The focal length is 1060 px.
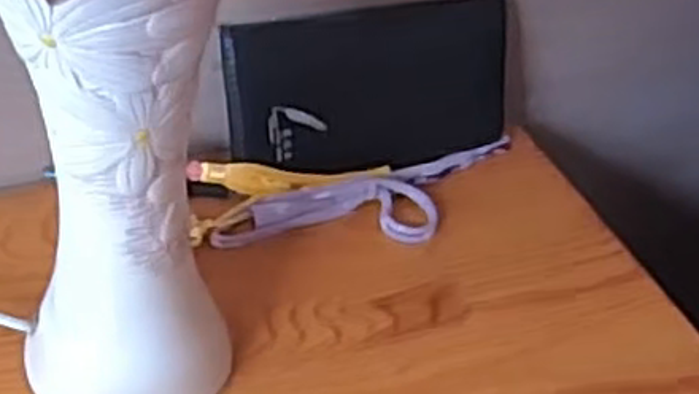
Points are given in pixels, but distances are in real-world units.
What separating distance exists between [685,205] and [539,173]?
25.2 cm

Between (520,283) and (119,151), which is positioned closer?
(119,151)

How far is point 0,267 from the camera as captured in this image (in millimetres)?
573

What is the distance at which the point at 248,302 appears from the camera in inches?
22.40

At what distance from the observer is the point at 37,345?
50.8cm

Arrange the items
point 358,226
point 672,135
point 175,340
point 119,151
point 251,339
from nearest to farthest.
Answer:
point 119,151, point 175,340, point 251,339, point 358,226, point 672,135

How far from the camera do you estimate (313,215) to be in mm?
621

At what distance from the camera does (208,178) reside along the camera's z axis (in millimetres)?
617

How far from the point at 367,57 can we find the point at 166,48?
27.0 cm

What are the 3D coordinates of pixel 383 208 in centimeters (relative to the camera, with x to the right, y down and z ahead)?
(2.0, 0.7, 62.8)

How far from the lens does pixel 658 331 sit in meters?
0.583

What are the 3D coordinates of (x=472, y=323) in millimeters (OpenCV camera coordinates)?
(67, 69, 578)

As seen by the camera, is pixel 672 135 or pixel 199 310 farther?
pixel 672 135

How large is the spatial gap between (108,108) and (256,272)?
0.211m

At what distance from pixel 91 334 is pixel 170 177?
9.5 centimetres

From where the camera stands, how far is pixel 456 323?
1.893 ft

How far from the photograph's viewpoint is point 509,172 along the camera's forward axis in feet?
2.187

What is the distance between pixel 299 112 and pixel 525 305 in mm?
172

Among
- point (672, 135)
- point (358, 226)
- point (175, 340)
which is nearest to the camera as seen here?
point (175, 340)

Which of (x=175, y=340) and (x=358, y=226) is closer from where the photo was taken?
(x=175, y=340)

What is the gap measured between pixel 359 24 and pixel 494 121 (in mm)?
112

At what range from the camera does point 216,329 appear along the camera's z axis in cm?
52.4

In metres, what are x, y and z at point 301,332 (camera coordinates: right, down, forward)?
(-0.026, 0.072, 0.559)
